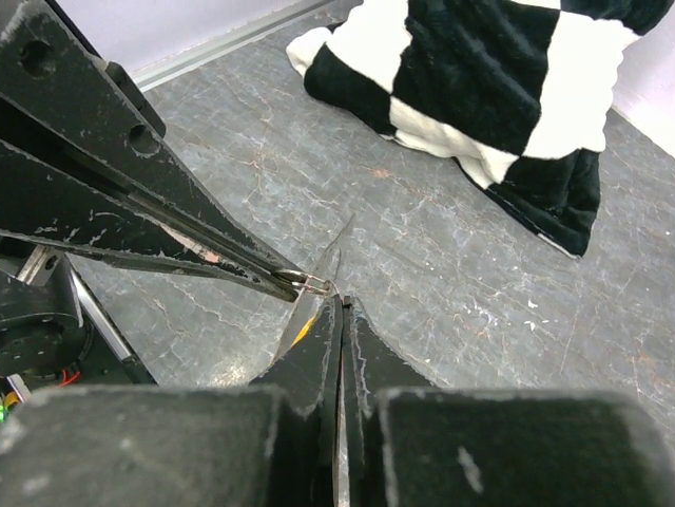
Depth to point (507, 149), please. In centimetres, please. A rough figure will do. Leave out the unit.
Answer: 48
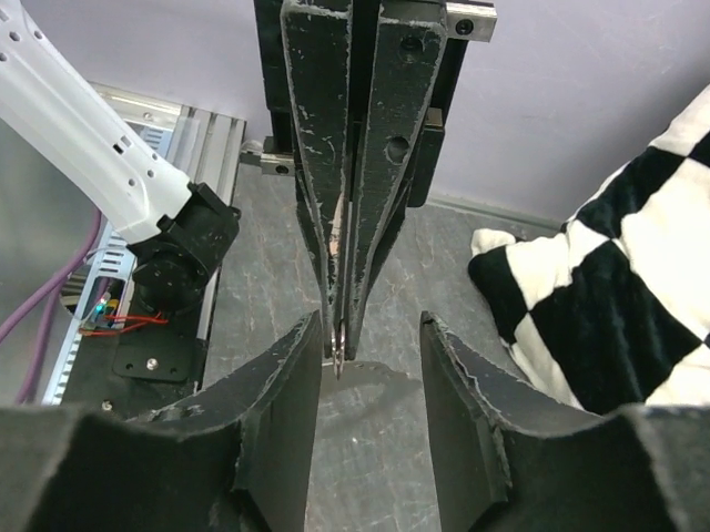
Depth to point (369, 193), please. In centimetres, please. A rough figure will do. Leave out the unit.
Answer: 17
